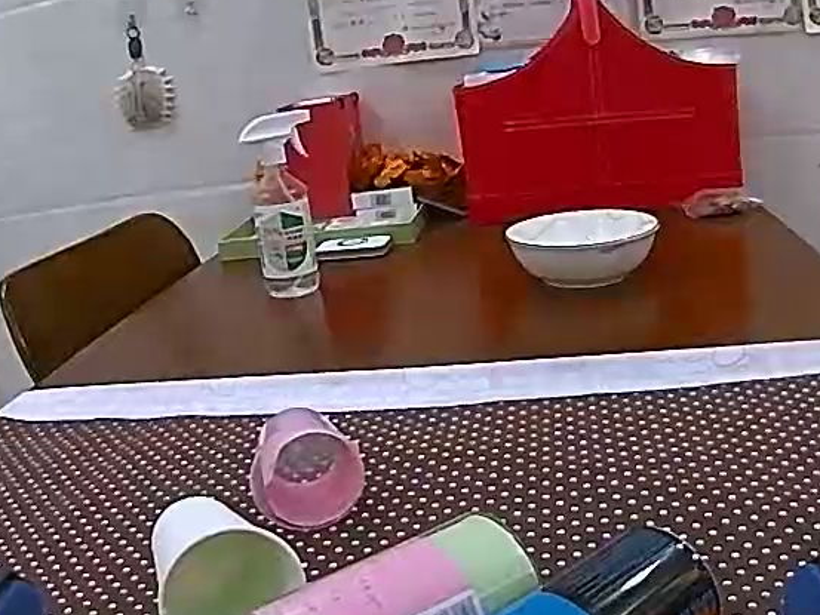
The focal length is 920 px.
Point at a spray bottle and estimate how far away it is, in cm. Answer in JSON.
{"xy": [282, 230], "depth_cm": 106.5}
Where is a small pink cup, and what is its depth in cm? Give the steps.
Pixel: (309, 470)
Opposite edges: (259, 445), (356, 501)
Apparent size = sqrt((356 - 259)**2 + (501 - 445)**2) = 112 px
True size ~ 7.0 cm
Distance = focal length * true size / apparent size = 920 * 7.0 / 112 = 57.5 cm
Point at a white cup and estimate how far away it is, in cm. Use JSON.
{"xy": [217, 572], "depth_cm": 43.1}
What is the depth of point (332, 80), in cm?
152.1
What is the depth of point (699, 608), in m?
0.360
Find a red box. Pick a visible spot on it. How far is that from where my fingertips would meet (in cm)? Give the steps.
Where the fingertips would meet: pixel (421, 564), depth ~ 12.9 cm
Red box: pixel (598, 131), depth ~ 128.3 cm
Forward = object depth - fingertip depth = 128.3 - 12.9 = 115.4 cm
Right of the fingertips ~ 26.4 cm
Down from the fingertips ~ -29.7 cm
Straight-line distance = sqrt(forward**2 + right**2 + down**2) = sqrt(115.4**2 + 26.4**2 + (-29.7)**2) = 122.1 cm
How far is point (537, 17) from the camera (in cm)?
144.2
